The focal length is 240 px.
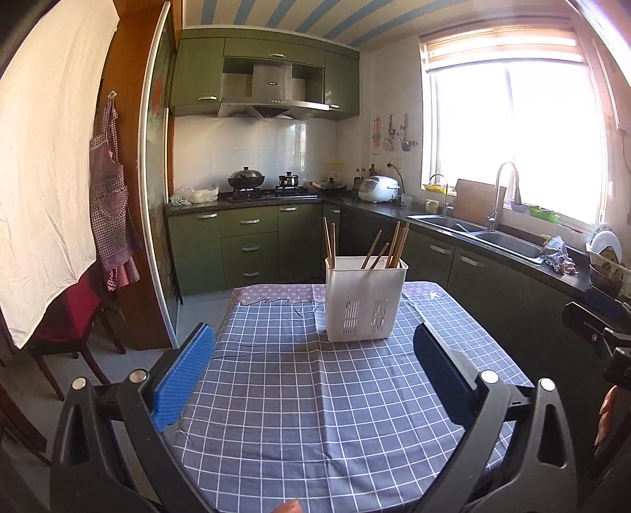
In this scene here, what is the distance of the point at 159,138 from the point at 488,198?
7.304 ft

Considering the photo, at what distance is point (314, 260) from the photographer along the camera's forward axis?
7.304ft

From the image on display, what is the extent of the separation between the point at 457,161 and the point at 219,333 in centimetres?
183.3

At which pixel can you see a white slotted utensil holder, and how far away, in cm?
(364, 300), 42.2 cm

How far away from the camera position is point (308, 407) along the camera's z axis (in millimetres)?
310

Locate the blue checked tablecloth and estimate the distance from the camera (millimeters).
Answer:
(315,394), 332 millimeters

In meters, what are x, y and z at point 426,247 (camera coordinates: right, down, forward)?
(0.563, -0.054, 1.123)

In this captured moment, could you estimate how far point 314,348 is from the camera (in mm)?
438

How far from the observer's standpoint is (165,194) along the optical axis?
1.63 meters

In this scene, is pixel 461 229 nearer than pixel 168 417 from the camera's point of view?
No

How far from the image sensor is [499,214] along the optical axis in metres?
1.11

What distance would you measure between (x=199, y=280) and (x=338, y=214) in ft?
4.03

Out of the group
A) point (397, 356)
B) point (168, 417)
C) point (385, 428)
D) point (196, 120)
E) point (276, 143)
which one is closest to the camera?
point (168, 417)

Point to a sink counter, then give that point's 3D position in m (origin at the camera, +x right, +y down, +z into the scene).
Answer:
(493, 236), at (0.994, -0.123, 1.071)

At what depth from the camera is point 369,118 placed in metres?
2.04

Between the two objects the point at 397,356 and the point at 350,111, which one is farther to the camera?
the point at 350,111

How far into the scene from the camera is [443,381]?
7.5cm

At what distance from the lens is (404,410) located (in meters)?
0.29

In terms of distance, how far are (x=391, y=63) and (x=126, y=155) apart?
2206 millimetres

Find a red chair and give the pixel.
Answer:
[75, 316]

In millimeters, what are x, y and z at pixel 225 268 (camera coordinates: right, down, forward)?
(-713, 84, 1879)
